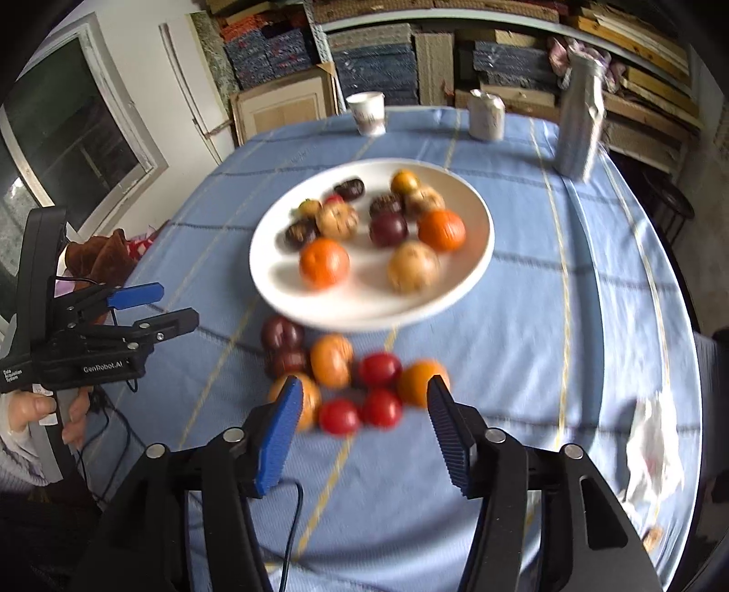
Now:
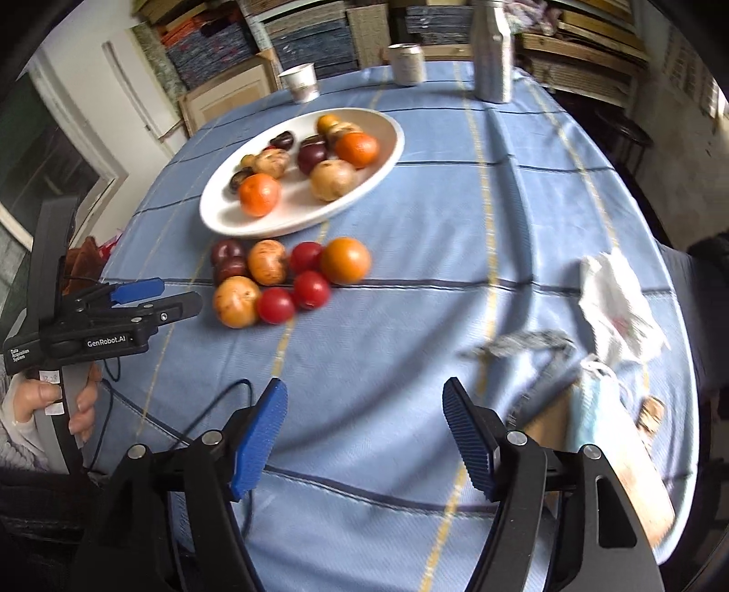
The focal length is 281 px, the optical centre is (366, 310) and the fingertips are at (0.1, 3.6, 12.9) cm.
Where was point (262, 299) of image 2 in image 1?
[324, 407]
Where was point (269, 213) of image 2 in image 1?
[333, 288]
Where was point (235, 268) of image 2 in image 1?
[296, 365]
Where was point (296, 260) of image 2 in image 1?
[369, 373]
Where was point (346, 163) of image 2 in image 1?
[430, 250]
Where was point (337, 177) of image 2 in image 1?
[422, 271]
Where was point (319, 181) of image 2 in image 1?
[402, 273]
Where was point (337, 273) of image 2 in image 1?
[413, 397]
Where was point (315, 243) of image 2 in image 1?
[391, 355]
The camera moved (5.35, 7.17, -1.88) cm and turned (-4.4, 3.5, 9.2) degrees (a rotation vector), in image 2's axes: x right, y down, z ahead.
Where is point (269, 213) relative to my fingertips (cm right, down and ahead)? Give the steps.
Same point in image 1: (333, 288)
Lens distortion: too large to triangulate
Depth by eye ≈ 28.7 cm
Right of the camera ≈ -10.8 cm
Down from the camera ≈ -10.9 cm
Offset = (right, down, depth) − fingertips = (-10.8, -10.9, 28.7) − (0.1, 3.6, 12.9) = (-10.9, -14.5, 15.8) cm
Between the fingers? no
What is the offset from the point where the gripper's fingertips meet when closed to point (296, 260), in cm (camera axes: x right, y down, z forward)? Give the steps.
Same point in image 1: (369, 373)
Lens distortion: small
Without the rotation = (369, 373) rotated by (4.4, -3.5, -9.2) degrees = (360, 351)
Shift in y = 351 − 260 = 91 px
Pixels from centre = 351 − 310 = 41 px
Depth = (focal length × move down − pixels from centre × move ahead) ÷ shift = (281 × 7.17 − 41 × (-1.88)) ÷ 91 = (2014.77 − (-77.08)) ÷ 91 = 2091.85 ÷ 91 = 23.0 cm
Right of the camera ≈ -5.9 cm
Down from the camera ≈ -4.2 cm
Offset = (right, down, depth) − fingertips = (-5.9, -4.2, 23.0) − (0.1, 3.6, 12.9) = (-6.0, -7.8, 10.1) cm
Between the fingers? no
